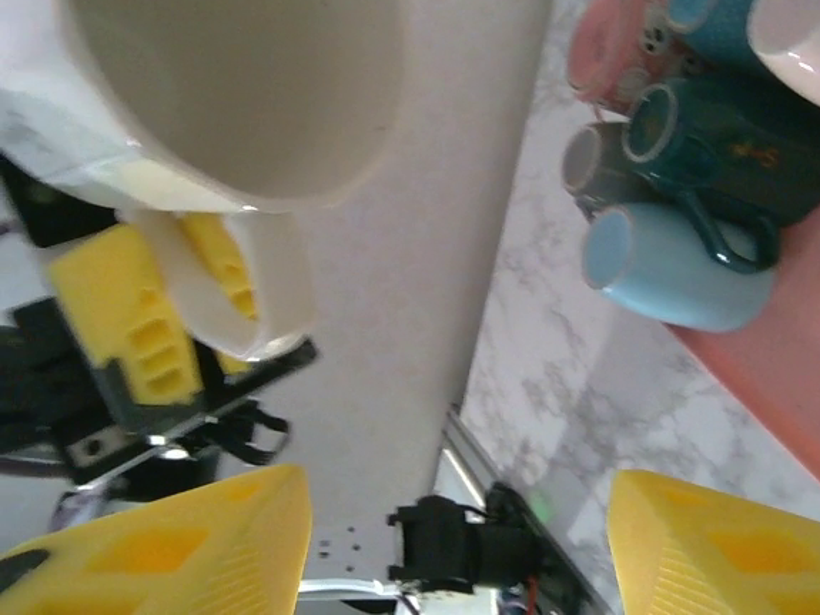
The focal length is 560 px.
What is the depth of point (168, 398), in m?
0.18
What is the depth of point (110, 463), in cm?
19.7
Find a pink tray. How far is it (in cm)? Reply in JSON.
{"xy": [813, 368], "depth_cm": 32.7}
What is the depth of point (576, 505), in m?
0.53
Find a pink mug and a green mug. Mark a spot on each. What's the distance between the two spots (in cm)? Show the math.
Pink mug: pixel (625, 50), depth ≈ 37.2 cm
Green mug: pixel (746, 154), depth ≈ 31.6 cm
Gap in the image plane ≈ 9.7 cm
Depth gap = 37.2 − 31.6 = 5.6 cm
Total distance = √(gap in the image plane² + depth gap²) = √(9.7² + 5.6²) = 11.2 cm
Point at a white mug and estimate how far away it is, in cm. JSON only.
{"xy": [201, 69], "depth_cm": 16.4}
